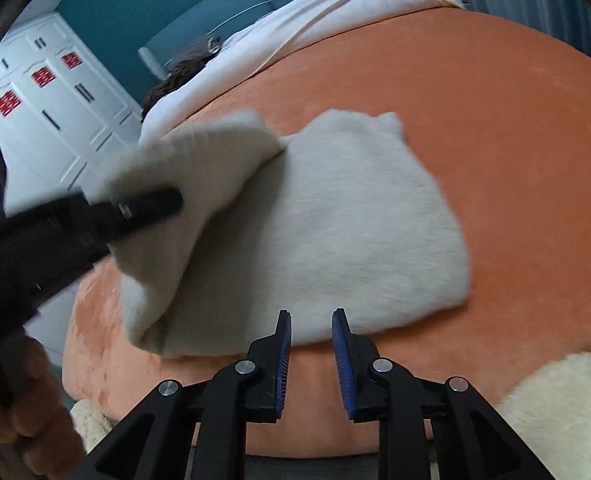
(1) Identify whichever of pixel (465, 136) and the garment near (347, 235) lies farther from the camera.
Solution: pixel (465, 136)
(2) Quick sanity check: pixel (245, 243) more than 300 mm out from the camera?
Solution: no
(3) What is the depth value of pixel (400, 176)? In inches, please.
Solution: 6.9 in
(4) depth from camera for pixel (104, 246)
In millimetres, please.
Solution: 120 mm
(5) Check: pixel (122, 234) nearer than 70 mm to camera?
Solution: no
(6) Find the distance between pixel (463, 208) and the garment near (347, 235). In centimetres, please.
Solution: 9.6 cm
